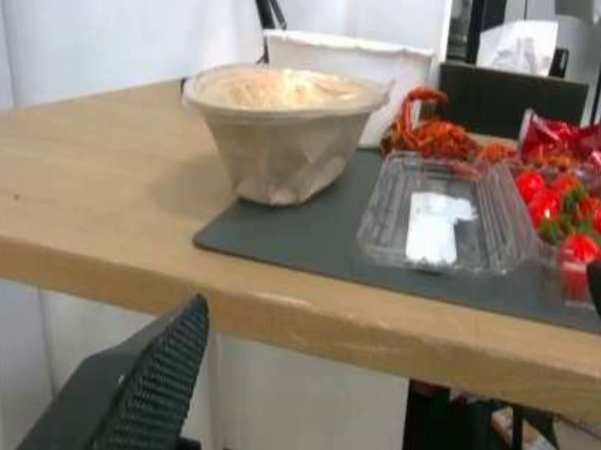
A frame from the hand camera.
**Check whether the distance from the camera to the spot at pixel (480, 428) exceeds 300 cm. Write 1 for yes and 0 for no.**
0

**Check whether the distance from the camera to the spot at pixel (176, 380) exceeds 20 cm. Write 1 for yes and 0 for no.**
0

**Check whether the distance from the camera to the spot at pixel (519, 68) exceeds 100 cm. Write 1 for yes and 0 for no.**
0

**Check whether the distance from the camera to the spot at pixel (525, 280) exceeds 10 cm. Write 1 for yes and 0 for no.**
1

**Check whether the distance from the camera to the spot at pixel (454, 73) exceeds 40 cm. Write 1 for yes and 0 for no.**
1

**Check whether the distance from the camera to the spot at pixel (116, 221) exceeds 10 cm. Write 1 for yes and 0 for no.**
1

